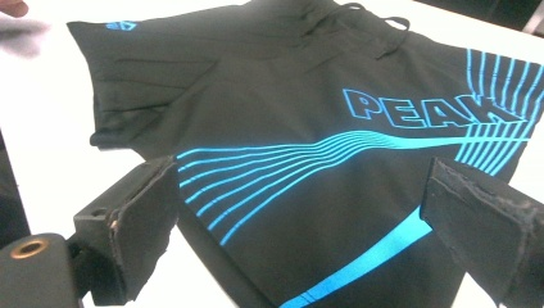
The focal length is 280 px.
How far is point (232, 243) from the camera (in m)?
0.144
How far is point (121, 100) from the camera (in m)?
0.221
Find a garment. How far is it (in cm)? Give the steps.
Location: (304, 111)
Opposite edges: (138, 152), (520, 154)
Size in pixels = sqrt((520 - 138)^2 + (154 - 152)^2) = 382 px
Physical size: about 27.0 cm
Distance = focal length * physical size / size in pixels = 280 * 27.0 / 382 = 19.8 cm
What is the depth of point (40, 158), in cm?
19.5
